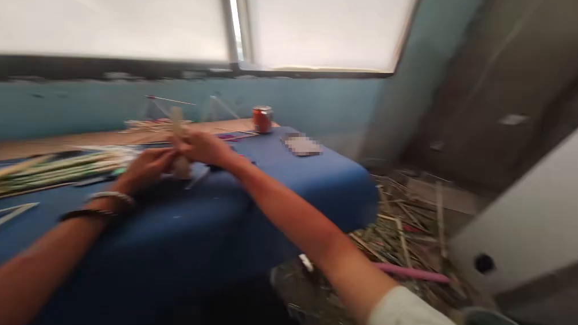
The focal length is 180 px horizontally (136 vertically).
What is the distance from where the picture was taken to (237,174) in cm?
32.4

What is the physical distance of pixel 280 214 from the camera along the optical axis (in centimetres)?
29.5

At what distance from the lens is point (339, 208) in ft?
1.217

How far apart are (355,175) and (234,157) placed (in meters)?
0.248

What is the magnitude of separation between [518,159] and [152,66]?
2381 millimetres

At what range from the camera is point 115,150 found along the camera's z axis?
44.7cm

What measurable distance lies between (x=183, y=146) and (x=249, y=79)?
1.909 ft

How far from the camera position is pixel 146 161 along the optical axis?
33.5cm

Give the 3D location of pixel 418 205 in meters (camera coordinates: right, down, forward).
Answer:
(0.929, 0.403, 1.305)

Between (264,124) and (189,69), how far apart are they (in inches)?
15.11

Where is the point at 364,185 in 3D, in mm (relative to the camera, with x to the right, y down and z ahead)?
(163, 65, 393)

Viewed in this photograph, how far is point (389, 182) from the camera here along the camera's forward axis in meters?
1.283

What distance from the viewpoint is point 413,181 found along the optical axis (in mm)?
1454

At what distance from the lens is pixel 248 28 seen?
0.596 meters

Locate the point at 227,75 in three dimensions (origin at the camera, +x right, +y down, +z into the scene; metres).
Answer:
(-0.242, -0.453, 0.679)

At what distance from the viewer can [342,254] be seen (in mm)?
239

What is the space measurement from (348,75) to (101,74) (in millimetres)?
1040
